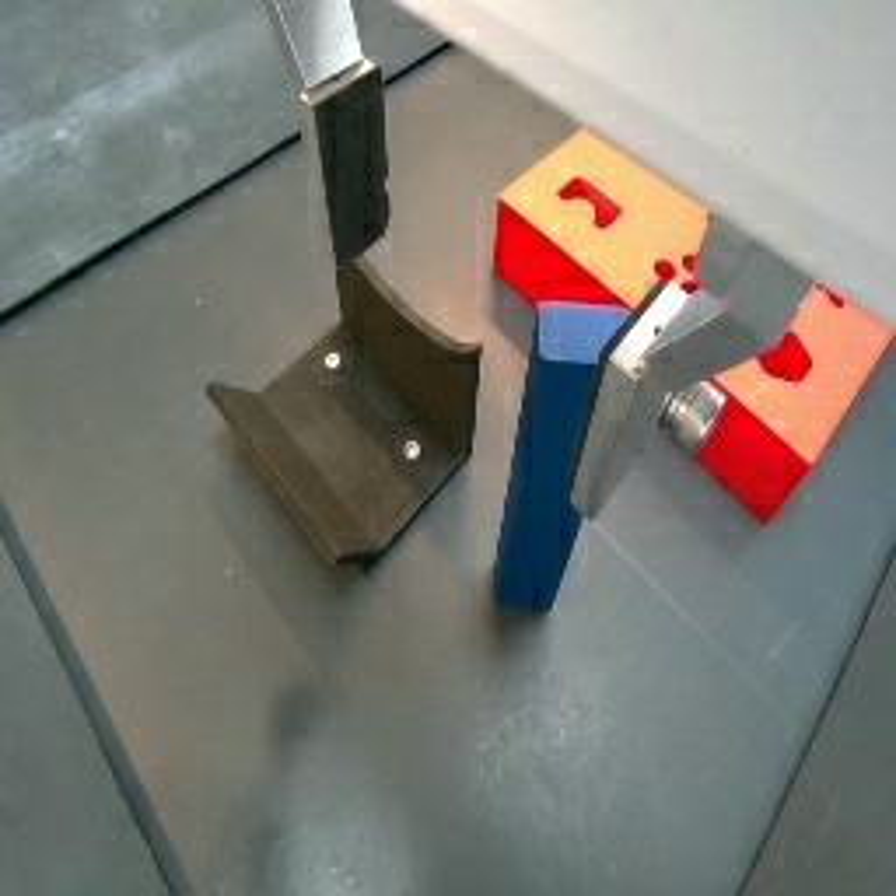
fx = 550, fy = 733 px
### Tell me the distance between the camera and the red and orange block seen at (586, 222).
About 366 mm.

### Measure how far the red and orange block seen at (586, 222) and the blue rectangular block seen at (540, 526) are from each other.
About 193 mm.

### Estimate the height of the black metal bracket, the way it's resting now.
About 61 mm.

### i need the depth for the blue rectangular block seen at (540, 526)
About 245 mm.

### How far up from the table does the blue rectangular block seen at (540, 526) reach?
About 150 mm.

